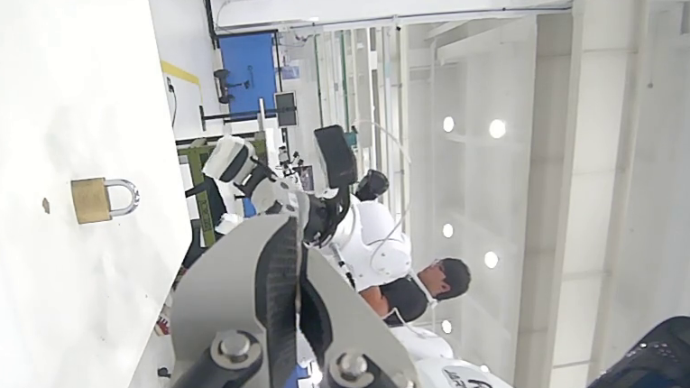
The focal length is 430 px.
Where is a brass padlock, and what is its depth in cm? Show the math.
Pixel: (89, 194)
Opposite edges: (103, 177), (109, 220)
Size in the image = √((109 − 103)² + (220 − 177)²) = 43 px
Actual size ≈ 4.4 cm
Distance = focal length × actual size / size in the image = 430 × 4.4 / 43 = 44.0 cm
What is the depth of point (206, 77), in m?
5.167
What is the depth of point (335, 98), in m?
6.046
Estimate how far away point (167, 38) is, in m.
3.734
